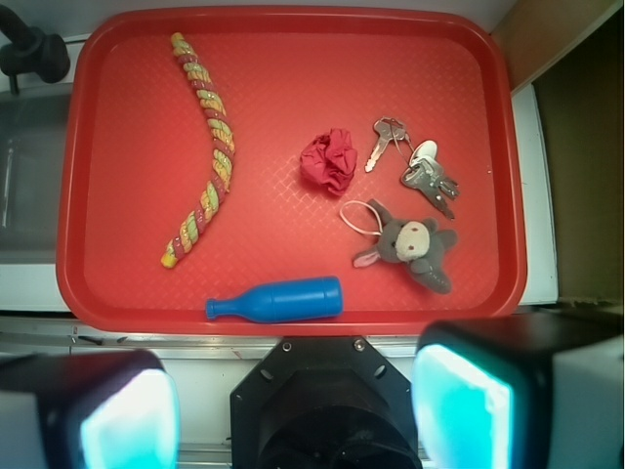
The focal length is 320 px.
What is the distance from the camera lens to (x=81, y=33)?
0.970 ft

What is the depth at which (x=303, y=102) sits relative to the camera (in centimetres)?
29.3

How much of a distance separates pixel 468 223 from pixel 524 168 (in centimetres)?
8.7

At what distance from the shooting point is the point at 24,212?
284 mm

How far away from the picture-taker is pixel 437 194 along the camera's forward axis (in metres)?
0.287

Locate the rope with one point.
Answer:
(223,149)

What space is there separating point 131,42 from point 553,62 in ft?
1.246

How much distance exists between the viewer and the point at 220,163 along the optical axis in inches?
10.92

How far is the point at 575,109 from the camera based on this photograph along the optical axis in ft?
0.869

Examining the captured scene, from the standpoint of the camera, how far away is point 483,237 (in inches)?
11.35

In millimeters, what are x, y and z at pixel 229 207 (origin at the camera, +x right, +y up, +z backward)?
(-58, 28, -281)

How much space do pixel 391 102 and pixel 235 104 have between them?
0.471ft

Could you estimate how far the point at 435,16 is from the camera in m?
0.293

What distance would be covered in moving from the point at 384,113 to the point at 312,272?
16.0 centimetres

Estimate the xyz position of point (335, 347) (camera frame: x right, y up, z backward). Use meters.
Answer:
(0.031, -0.087, -0.259)
